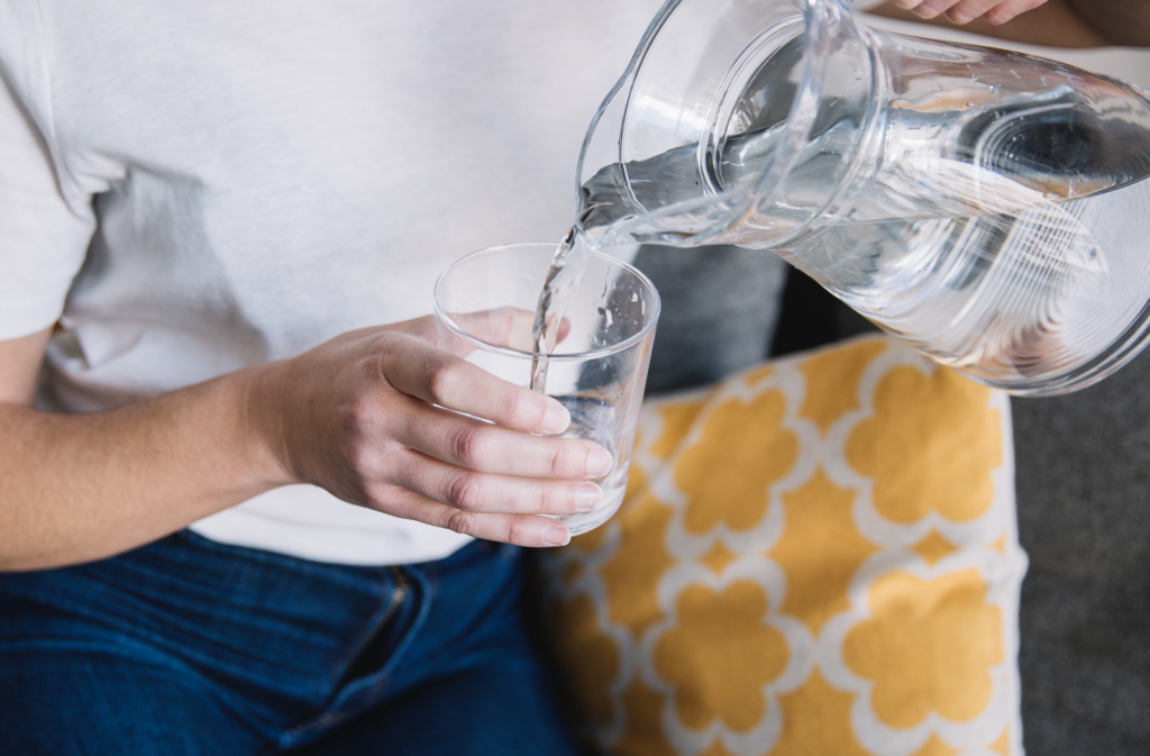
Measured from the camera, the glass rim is 44 cm away.
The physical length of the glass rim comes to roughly 8 cm.
